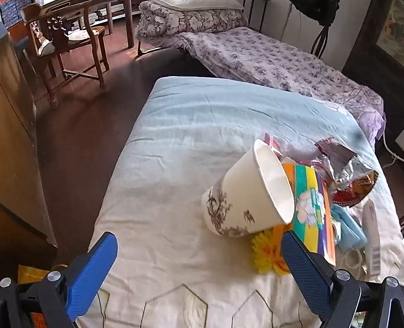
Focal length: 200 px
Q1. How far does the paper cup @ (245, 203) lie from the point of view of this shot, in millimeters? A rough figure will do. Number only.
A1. 161

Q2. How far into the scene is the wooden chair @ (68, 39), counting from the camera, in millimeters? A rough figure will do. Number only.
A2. 814

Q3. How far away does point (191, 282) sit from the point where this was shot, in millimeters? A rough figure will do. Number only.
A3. 169

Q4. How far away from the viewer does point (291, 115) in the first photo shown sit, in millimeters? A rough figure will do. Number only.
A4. 343

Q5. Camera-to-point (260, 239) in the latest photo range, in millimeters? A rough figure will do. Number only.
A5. 176

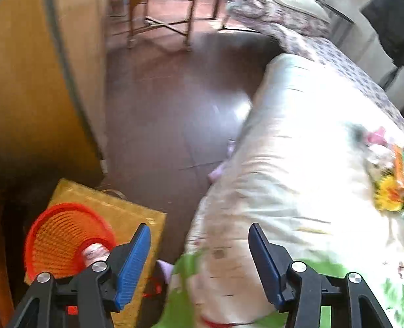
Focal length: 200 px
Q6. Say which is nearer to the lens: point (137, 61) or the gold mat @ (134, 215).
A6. gold mat @ (134, 215)

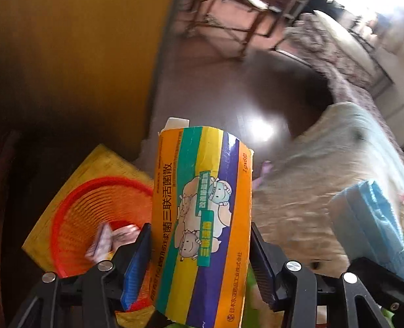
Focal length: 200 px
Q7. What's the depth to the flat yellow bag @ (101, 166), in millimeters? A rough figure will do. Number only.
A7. 488

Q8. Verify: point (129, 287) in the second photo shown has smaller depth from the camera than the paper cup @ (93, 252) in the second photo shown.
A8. yes

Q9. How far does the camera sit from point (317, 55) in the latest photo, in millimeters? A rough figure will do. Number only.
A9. 1107

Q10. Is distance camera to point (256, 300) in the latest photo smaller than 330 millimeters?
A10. yes

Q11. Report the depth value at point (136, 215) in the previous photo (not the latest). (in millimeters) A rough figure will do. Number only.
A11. 507

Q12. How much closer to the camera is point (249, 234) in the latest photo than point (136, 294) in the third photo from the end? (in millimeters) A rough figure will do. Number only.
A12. 60

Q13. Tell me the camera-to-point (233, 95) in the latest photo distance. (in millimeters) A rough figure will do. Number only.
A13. 1052

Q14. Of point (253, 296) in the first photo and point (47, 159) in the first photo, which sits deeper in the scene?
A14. point (47, 159) in the first photo

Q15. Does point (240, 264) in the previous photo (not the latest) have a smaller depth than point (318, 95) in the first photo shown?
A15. yes

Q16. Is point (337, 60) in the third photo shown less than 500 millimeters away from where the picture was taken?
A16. no

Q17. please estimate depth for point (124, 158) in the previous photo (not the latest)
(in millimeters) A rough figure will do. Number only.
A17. 774

